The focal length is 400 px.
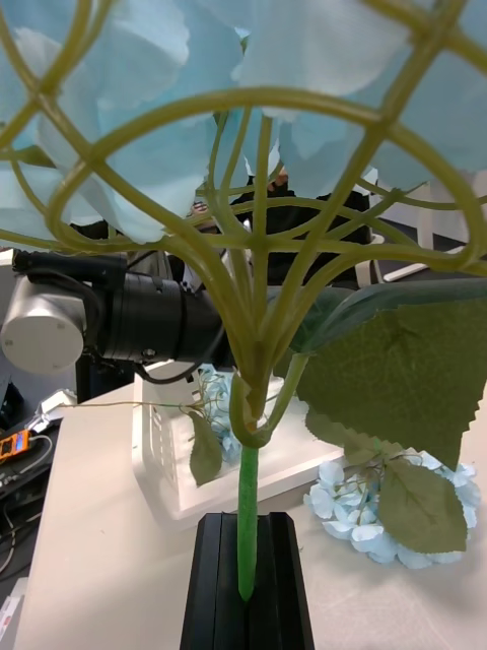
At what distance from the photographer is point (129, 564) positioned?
1.683ft

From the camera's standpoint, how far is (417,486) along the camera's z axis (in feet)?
1.414

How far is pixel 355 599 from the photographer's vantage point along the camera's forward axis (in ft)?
1.331

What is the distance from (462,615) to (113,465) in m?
0.529

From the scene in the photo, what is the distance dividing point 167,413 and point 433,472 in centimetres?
44.5

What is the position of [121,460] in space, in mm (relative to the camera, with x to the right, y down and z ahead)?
(-202, 232, 688)

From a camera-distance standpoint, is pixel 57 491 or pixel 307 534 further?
pixel 57 491

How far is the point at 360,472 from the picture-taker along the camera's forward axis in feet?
1.626

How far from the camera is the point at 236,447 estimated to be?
595mm

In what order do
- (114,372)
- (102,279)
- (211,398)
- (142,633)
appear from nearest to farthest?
1. (102,279)
2. (142,633)
3. (211,398)
4. (114,372)

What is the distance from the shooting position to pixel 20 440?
1.774m

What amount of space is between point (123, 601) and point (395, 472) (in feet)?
1.164

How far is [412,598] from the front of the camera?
392 mm

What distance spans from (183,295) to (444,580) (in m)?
0.390

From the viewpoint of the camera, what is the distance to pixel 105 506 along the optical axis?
0.610 m

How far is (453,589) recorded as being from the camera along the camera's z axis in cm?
38.9

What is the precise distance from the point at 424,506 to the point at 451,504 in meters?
0.027

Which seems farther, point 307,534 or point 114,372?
point 114,372

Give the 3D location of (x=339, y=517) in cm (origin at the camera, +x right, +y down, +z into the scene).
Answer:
(11.5, 21.8, 45.2)

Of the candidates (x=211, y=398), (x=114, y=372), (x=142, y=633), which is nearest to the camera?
(x=142, y=633)

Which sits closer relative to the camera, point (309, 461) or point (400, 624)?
point (400, 624)

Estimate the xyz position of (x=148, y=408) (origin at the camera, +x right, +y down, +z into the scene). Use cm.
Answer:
(-14.0, 12.8, 62.2)

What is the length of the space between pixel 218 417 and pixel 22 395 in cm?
228.1
